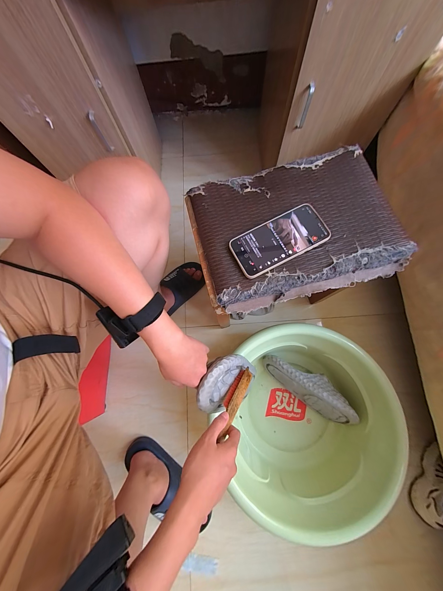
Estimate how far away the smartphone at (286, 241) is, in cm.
35.4
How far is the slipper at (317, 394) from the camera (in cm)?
60.2
